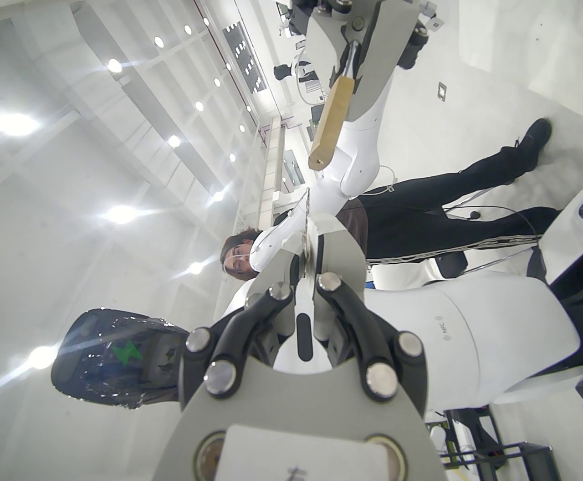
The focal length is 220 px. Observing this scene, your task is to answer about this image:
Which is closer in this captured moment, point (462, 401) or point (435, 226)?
point (462, 401)

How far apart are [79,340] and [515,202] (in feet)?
5.758

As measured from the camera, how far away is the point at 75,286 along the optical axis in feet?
8.733

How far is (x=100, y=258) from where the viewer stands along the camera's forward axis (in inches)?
118.88

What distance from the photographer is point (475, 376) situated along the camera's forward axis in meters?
0.311

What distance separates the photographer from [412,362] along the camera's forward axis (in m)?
0.068

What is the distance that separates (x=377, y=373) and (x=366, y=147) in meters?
0.400

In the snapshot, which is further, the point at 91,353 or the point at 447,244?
the point at 447,244

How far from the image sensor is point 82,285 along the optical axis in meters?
2.725

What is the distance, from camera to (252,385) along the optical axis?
0.213 feet

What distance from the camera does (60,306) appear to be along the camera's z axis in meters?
2.473

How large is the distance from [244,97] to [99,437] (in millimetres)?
9349

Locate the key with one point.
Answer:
(307,205)

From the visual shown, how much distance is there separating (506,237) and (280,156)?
7.577m

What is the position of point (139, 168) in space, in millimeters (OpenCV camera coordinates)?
(-2909, -1128, 3952)

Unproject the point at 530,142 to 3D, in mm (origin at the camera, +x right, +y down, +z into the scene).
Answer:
(1074, -391, 922)

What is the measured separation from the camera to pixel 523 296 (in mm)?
353

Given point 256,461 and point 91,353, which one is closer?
point 256,461
